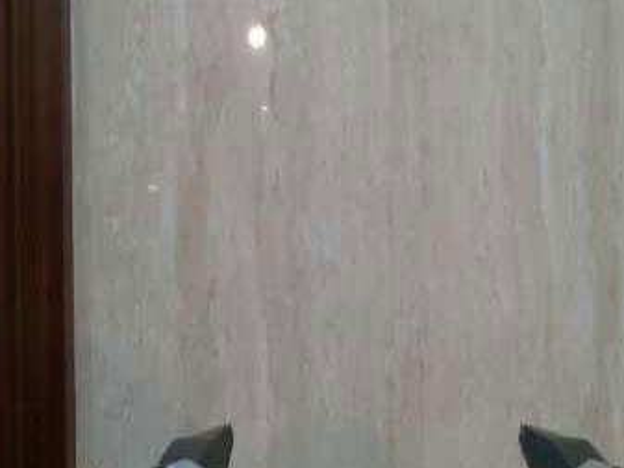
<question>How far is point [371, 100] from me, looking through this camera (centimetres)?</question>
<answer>Maybe 47.0 cm.</answer>
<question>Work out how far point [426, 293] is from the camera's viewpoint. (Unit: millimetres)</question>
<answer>Somewhere near 467 mm.</answer>
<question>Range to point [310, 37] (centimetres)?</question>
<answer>It's roughly 46.9 cm from the lens.</answer>
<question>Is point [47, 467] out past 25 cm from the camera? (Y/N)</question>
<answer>Y</answer>
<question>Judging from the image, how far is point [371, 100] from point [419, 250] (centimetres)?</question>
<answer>9.6 cm or so.</answer>
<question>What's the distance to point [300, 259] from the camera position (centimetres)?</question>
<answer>I'd say 46.4 cm.</answer>
